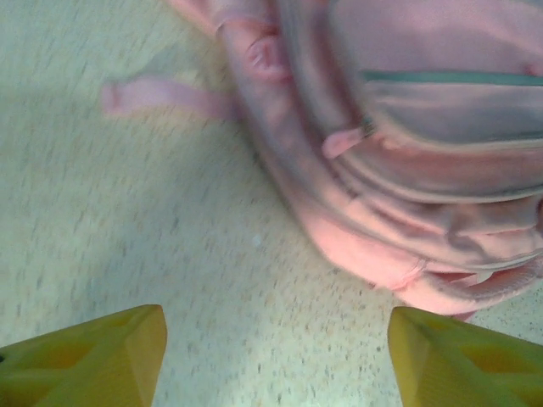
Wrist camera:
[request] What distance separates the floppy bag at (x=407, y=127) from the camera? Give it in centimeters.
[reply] The floppy bag at (x=407, y=127) sits 20.4 cm from the camera.
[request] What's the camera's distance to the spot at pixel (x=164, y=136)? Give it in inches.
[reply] Looking through the camera, the spot at pixel (x=164, y=136) is about 10.2 in away.
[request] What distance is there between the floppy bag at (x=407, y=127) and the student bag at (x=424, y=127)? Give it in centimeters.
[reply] From the floppy bag at (x=407, y=127) to the student bag at (x=424, y=127) it is 1.3 cm.
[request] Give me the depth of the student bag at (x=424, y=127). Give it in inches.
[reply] The student bag at (x=424, y=127) lies at roughly 8.2 in from the camera.
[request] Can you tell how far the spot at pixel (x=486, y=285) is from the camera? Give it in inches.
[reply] The spot at pixel (x=486, y=285) sits 9.5 in from the camera.
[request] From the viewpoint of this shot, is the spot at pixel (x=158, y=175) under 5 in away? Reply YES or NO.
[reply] NO
